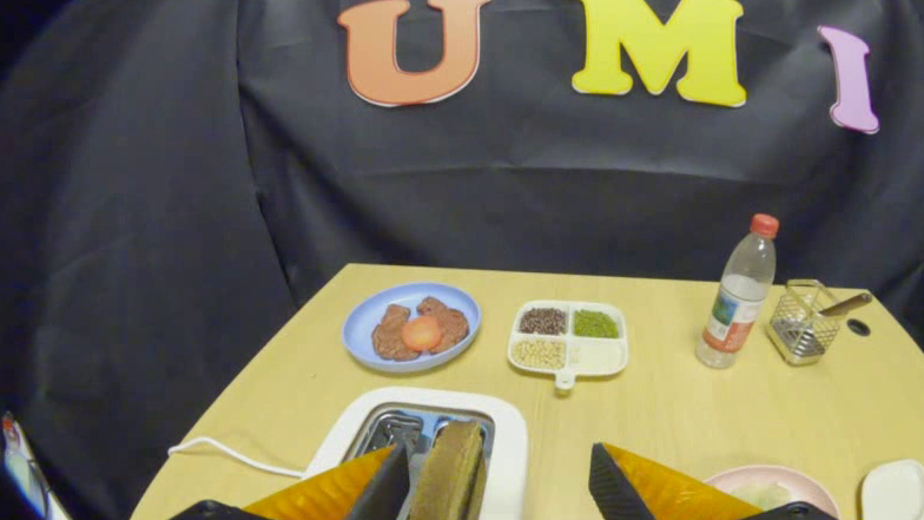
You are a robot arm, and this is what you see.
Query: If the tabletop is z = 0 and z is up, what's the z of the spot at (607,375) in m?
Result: about 0.000 meters
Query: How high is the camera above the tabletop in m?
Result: about 0.349 meters
